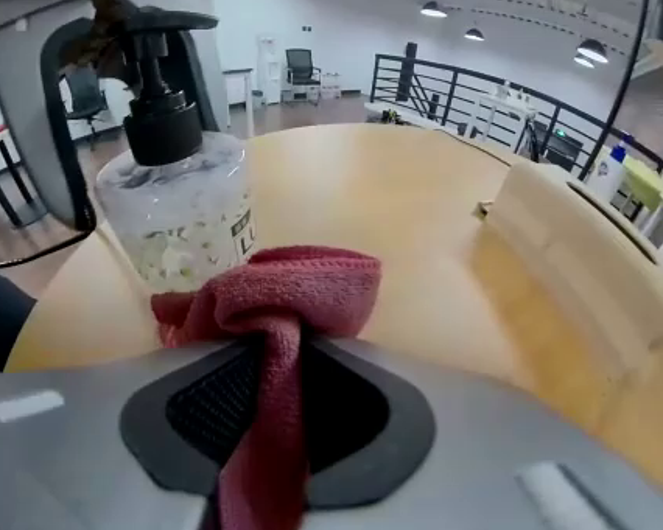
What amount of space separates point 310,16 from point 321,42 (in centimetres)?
49.7

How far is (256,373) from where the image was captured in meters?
0.093

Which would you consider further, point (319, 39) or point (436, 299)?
point (319, 39)

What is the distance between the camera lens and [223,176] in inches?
3.26

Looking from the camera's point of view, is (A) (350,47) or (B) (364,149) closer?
(B) (364,149)

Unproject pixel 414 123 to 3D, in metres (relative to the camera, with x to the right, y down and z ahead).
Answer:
(1.200, -1.842, 2.782)

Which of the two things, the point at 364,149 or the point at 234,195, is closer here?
the point at 234,195

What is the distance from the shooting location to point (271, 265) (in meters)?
0.104

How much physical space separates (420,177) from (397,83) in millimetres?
4059

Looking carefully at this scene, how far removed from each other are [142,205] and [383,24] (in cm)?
550.1

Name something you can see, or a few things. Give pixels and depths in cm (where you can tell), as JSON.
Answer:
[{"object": "crumpled red cloth", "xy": [277, 288], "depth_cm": 10.0}, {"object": "clear plastic soap dispenser", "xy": [175, 199]}]

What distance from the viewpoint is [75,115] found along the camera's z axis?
4.498 feet

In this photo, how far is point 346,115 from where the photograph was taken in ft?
9.698

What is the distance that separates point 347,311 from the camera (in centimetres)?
11.5

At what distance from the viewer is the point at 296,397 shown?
9.1 centimetres

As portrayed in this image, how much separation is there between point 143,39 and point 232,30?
3.984 meters

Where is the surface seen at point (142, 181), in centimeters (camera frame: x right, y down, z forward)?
(-7.6, -3.2, 7.2)

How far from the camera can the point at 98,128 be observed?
1.835 m
